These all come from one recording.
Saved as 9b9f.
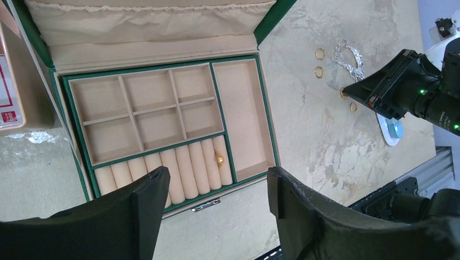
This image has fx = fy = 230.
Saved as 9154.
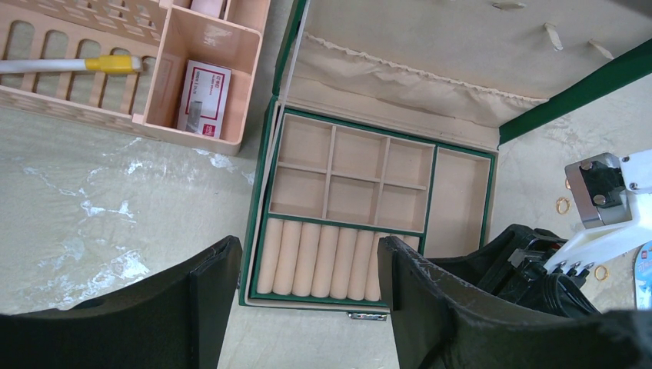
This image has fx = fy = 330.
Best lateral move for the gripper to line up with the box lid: right.
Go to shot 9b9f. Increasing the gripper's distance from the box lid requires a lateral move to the right.
